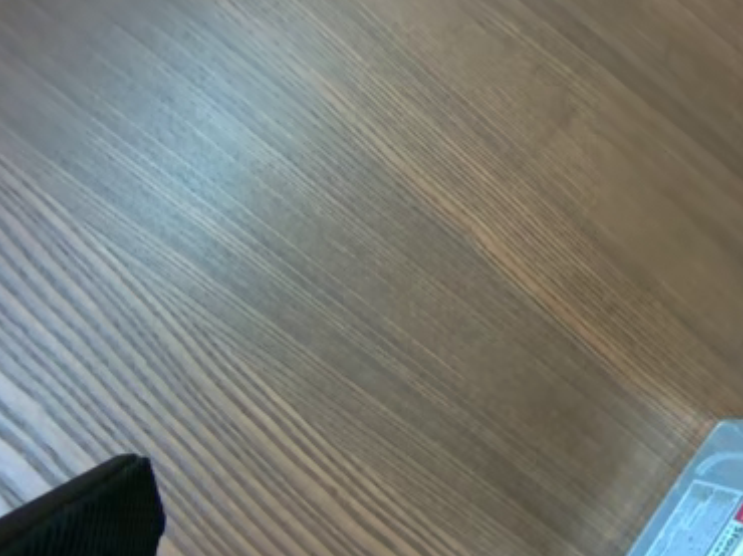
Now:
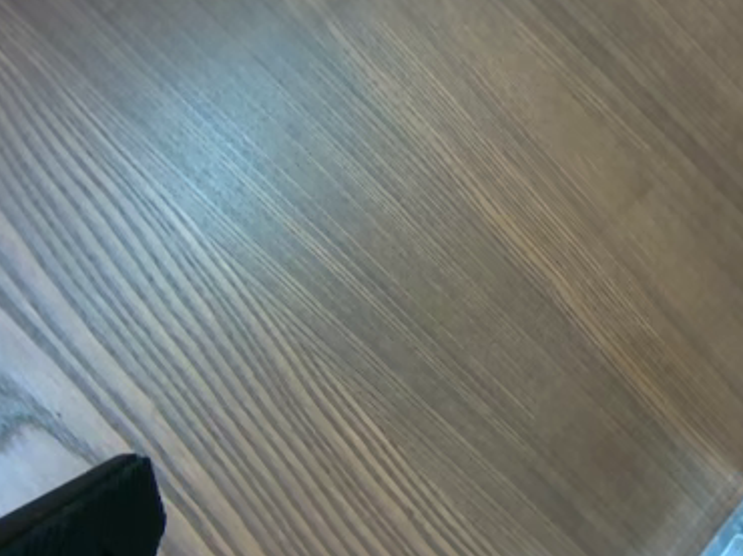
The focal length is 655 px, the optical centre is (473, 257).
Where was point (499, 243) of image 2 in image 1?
[406, 193]
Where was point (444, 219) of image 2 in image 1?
[342, 173]
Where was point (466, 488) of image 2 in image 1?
[394, 460]
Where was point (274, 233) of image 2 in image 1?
[153, 209]
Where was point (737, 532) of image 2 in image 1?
[695, 478]
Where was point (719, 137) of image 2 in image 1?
[649, 49]
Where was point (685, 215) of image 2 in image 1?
[617, 140]
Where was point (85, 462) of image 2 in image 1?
out of view
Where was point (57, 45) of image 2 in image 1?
out of view
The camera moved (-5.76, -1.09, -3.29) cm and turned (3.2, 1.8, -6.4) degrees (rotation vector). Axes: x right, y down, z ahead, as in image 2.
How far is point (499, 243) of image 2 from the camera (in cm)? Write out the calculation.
In image 1: (406, 193)
Lens distortion: small
Corrected for the turn = (406, 193) rotated by (-3.2, -1.8, 6.4) degrees = (391, 221)
Parallax in x = 391 - 499 = -108 px
Pixels from centre = 391 - 473 = -82 px
Depth = (focal length * move right - pixels from centre * move ahead) / parallax = (655 * (-5.76) - (-82) * (-3.29)) / (-108) = (-3772.8 - 269.78) / (-108) = -4042.58 / (-108) = 37.4 cm
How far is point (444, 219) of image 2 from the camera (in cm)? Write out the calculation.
In image 1: (342, 173)
Lens distortion: small
Corrected for the turn = (342, 173) rotated by (-3.2, -1.8, 6.4) degrees = (330, 194)
Parallax in x = 330 - 444 = -114 px
Pixels from centre = 330 - 473 = -143 px
Depth = (focal length * move right - pixels from centre * move ahead) / parallax = (655 * (-5.76) - (-143) * (-3.29)) / (-114) = (-3772.8 - 470.47) / (-114) = -4243.27 / (-114) = 37.2 cm
